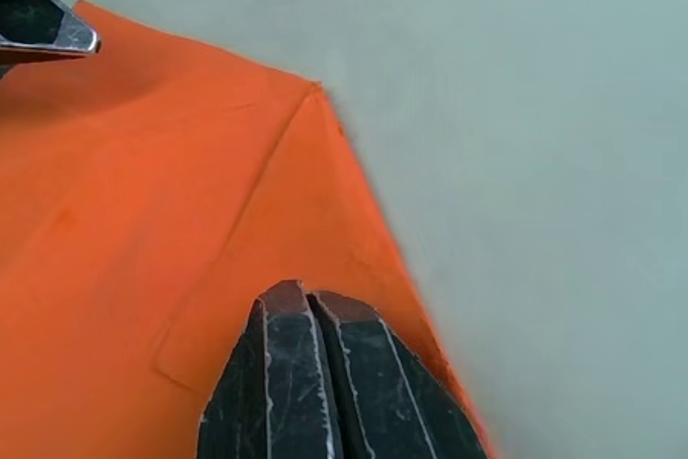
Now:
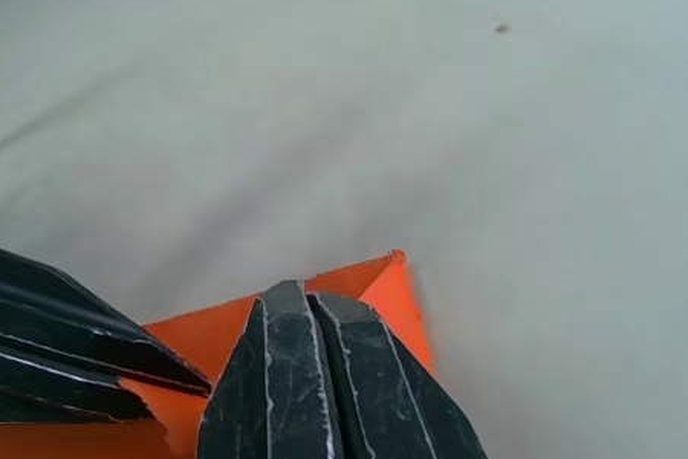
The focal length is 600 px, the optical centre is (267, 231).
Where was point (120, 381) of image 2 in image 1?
moved
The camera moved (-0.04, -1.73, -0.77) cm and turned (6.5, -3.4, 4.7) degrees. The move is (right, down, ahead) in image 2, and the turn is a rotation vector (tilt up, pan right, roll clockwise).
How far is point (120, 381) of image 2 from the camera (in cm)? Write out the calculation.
Match in image 1: it moved, so can't triangulate
Depth by eye ≈ 11.5 cm
